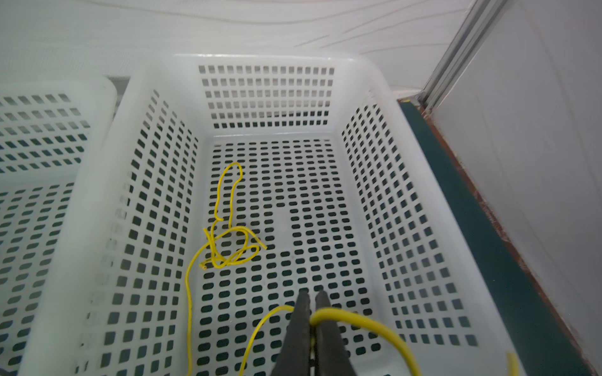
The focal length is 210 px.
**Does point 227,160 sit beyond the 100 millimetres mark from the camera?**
Yes

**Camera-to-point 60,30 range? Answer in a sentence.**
That's 228 millimetres.

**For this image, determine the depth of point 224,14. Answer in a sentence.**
I'd say 242 millimetres.

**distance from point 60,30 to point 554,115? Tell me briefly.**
Looks like 570 millimetres.

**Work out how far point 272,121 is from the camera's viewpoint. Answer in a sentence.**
I'd say 305 millimetres.

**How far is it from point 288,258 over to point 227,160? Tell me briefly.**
roughly 147 millimetres

